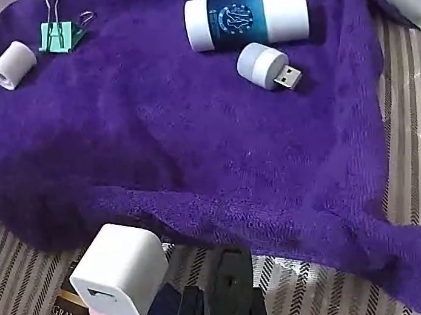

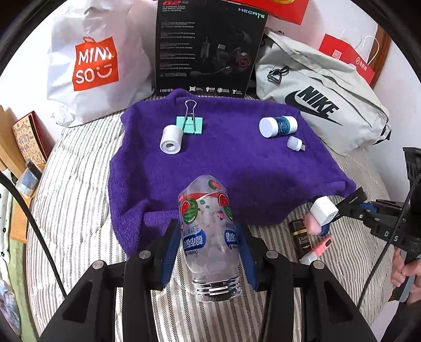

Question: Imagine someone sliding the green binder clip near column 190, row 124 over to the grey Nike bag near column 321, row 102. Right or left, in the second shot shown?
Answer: right

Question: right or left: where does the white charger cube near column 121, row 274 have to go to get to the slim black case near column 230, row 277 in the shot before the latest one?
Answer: right

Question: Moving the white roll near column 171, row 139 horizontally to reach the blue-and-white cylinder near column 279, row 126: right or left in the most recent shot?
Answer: right

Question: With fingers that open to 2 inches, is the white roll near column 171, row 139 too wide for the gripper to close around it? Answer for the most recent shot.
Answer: no

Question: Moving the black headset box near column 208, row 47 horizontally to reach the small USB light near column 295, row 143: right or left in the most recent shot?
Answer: right

